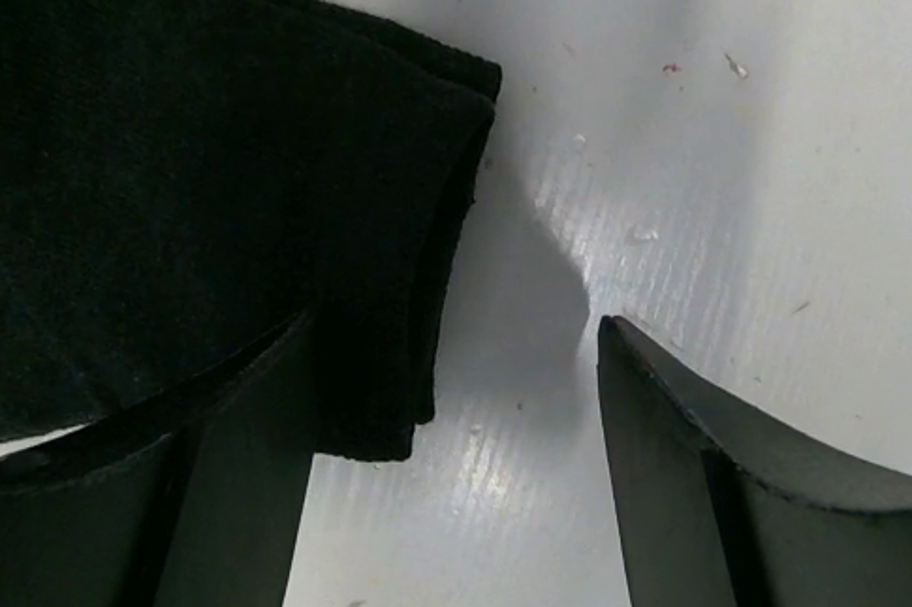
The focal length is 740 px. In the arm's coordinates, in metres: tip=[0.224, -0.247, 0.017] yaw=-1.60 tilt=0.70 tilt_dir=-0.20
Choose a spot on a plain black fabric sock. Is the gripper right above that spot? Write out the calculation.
Plain black fabric sock: pixel (160, 153)
Where the gripper would land: (456, 313)
Error right in the image ≈ -0.057 m
Error up in the image ≈ 0.035 m
Image right, in the arm's axes = (cos(yaw), sin(yaw)) = (cos(-1.60), sin(-1.60)) = (-0.029, -1.000)
Image up, in the arm's axes = (-sin(yaw), cos(yaw)) = (1.000, -0.029)
Move = error right · image right + error up · image up = -0.057 · (-0.029, -1.000) + 0.035 · (1.000, -0.029) = (0.037, 0.056) m
New position = tip + move = (0.224, -0.247) + (0.037, 0.056) = (0.261, -0.191) m
Length of the move = √(0.037² + 0.056²) = 0.067 m
Lined up (within 0.02 m)? 0.067 ≥ 0.02, so no
